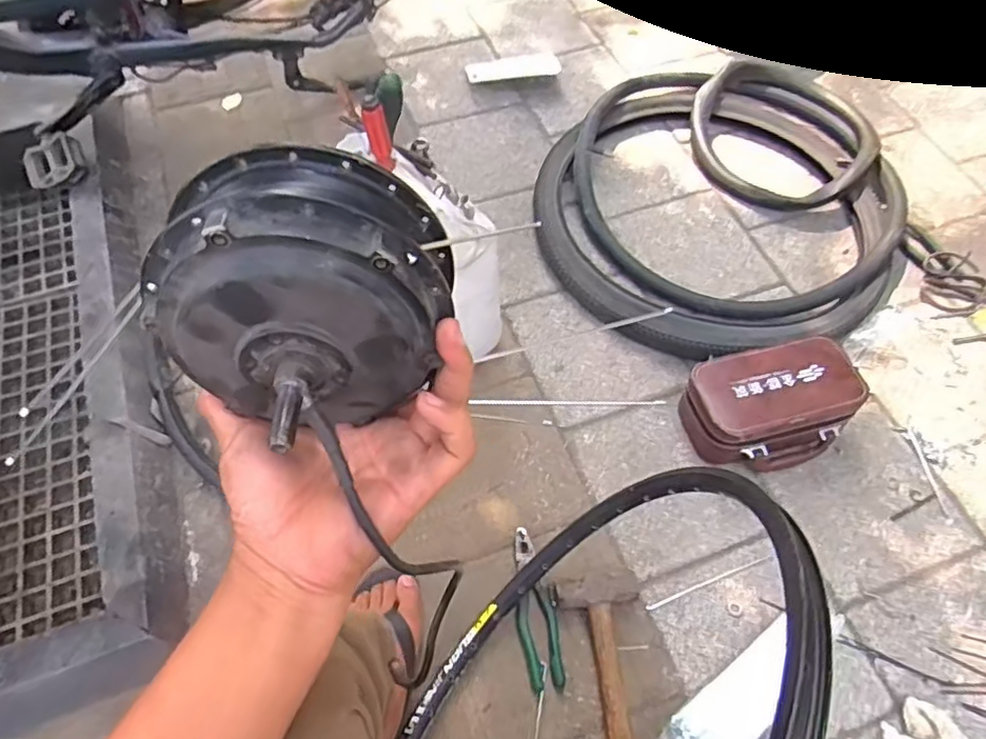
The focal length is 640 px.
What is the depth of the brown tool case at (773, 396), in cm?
95.1
